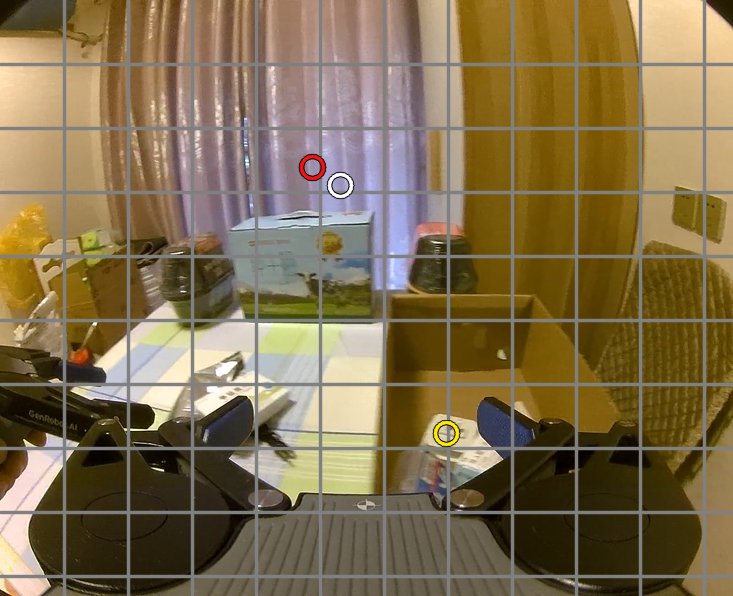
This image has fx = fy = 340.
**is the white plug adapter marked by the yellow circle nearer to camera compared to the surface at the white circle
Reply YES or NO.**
YES.

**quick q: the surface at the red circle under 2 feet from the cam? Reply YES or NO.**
NO.

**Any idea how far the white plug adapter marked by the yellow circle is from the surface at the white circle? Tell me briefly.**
About 4.4 feet.

